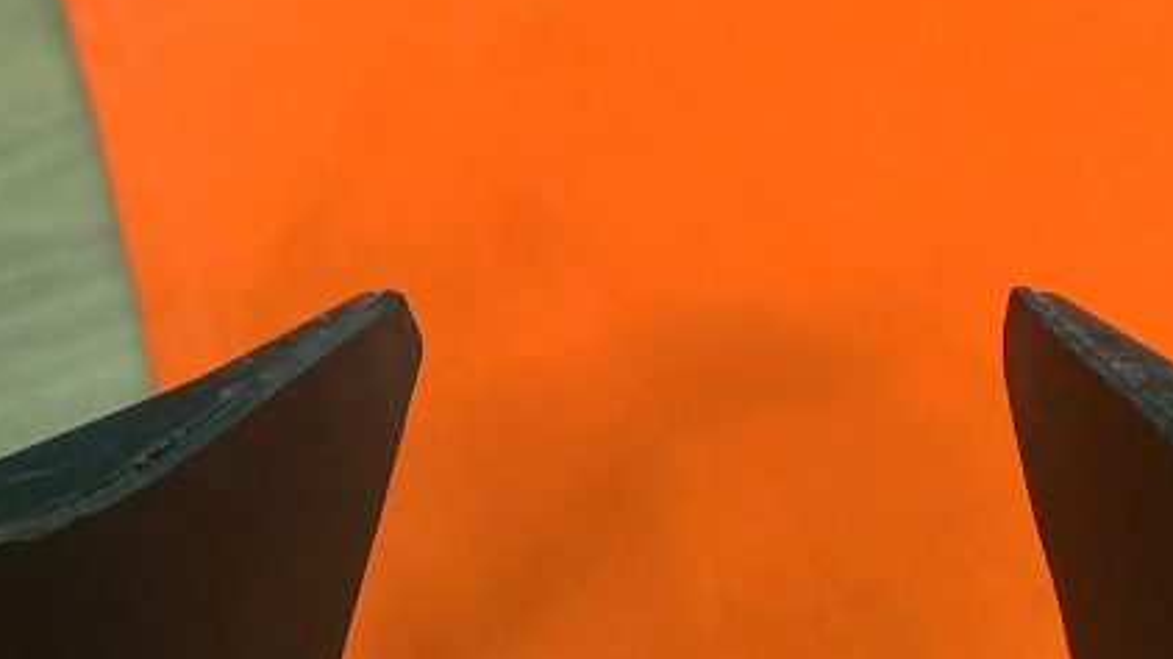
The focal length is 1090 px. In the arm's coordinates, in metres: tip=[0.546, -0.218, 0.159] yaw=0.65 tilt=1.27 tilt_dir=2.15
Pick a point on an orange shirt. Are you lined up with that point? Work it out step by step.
Orange shirt: pixel (707, 123)
Going straight down, the gripper lands at: (609, 447)
Offset right in the picture ≈ 0.022 m
Offset up in the picture ≈ 0.086 m
Picture right, in the arm's axes = (cos(yaw), sin(yaw)) = (cos(0.65), sin(0.65)) = (0.796, 0.605)
Picture up, in the arm's axes = (-sin(yaw), cos(yaw)) = (-0.605, 0.796)
Move = offset right × picture right + offset up × picture up = 0.022 × (0.796, 0.605) + 0.086 × (-0.605, 0.796) = (-0.035, 0.082) m
Goal = tip + move = (0.546, -0.218) + (-0.035, 0.082) = (0.511, -0.136) m
Distance to move = √((-0.035)² + 0.082²) = 0.089 m
Lined up (within 0.02 m)? 0.089 ≥ 0.02, so no
